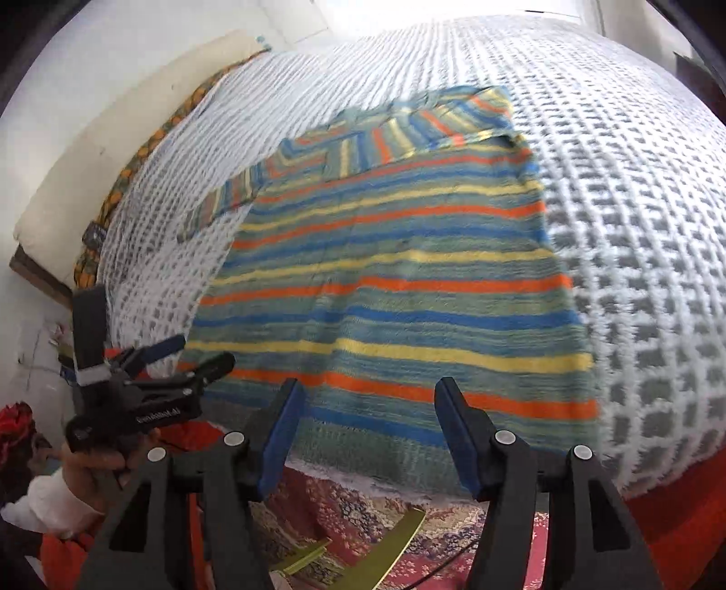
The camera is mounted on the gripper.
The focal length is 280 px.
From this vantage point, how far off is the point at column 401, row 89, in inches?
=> Approximately 16.9 inches.
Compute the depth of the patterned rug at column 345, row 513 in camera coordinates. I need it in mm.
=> 555 millimeters or so.
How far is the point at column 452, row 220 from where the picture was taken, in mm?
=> Approximately 214 millimeters.
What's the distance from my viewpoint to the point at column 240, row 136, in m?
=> Close to 0.643 meters.
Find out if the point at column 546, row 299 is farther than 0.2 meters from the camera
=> No.
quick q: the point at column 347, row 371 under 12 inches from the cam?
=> Yes.
